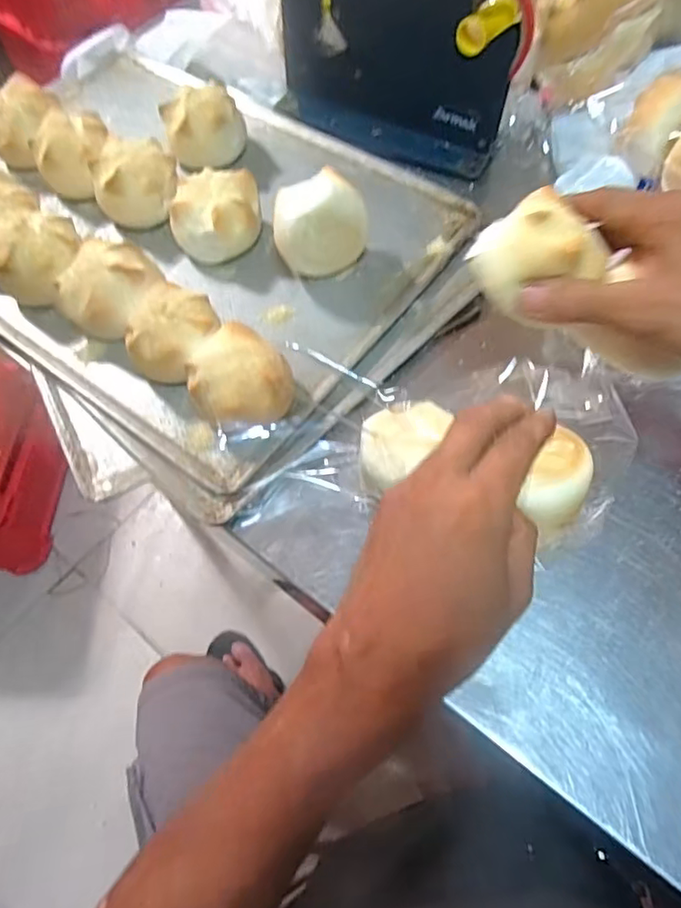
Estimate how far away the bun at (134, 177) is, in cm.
49.7
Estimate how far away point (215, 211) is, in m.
0.456
